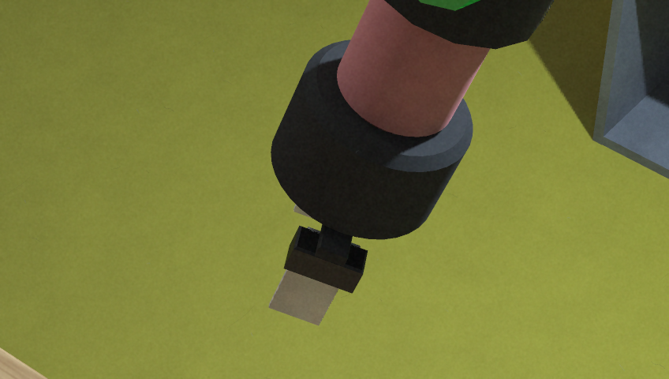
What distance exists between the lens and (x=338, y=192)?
0.620 metres

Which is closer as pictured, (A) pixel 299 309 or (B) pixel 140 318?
(A) pixel 299 309

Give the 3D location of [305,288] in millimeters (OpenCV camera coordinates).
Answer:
(-12, 42, 666)

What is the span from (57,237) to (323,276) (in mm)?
1150

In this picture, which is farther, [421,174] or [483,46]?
[421,174]

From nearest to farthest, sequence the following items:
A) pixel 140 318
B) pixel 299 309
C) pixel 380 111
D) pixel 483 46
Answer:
pixel 483 46 → pixel 380 111 → pixel 299 309 → pixel 140 318

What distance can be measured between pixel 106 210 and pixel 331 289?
1.147 metres

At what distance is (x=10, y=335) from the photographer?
5.421ft

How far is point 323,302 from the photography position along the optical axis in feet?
2.199

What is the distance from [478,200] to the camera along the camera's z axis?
1789 mm

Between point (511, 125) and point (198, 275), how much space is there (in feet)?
1.406

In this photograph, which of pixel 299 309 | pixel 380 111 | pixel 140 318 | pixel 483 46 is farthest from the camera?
pixel 140 318

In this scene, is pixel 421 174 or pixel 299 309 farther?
pixel 299 309

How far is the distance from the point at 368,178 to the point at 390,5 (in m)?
0.071

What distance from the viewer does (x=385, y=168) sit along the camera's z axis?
0.607 meters

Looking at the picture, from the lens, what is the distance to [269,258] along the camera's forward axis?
172.7 centimetres

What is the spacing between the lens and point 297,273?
0.661 m

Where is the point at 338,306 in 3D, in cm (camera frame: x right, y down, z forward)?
(0.5, 12.4, 167.6)

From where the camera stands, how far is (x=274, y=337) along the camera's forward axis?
1.647 meters

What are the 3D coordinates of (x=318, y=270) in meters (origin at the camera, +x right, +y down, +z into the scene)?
(-0.007, 0.033, 0.641)

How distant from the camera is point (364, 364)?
1.620 m

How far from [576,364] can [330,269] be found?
1020 mm

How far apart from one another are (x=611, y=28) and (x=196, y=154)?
49.8 centimetres
